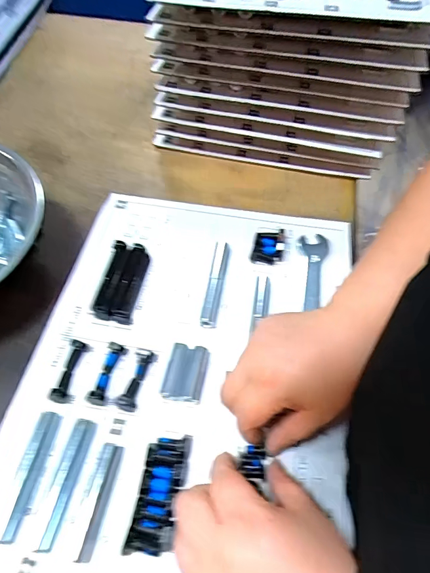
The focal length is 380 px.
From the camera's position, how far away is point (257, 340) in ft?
0.912

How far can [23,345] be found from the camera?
35.2cm

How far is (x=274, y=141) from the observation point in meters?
0.467

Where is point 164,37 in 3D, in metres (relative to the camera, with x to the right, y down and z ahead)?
(-0.053, -0.261, 0.398)

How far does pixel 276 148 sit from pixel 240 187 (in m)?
0.069

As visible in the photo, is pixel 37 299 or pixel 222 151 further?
pixel 222 151

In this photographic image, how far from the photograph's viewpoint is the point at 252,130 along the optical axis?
0.464 meters

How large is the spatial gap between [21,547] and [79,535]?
0.039m

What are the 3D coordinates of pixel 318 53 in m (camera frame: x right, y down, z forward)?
(0.103, -0.231, 0.375)

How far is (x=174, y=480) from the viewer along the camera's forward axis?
28.0cm

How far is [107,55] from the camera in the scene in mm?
667

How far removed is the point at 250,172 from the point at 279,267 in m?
0.153

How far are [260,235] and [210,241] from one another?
0.179 ft

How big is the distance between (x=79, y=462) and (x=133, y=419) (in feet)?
0.163

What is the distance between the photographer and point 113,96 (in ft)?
1.910

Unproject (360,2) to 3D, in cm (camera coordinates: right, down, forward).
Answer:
(13.8, -27.0, 36.1)

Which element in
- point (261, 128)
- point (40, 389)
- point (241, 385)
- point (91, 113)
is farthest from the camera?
point (91, 113)

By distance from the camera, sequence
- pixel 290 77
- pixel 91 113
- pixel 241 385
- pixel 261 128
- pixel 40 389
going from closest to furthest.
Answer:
pixel 241 385 → pixel 40 389 → pixel 290 77 → pixel 261 128 → pixel 91 113

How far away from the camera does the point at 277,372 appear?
0.246 m

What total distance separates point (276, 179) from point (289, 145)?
0.043 meters

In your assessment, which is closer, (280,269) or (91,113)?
(280,269)

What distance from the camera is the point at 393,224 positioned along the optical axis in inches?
11.99

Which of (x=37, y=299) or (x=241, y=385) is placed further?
(x=37, y=299)
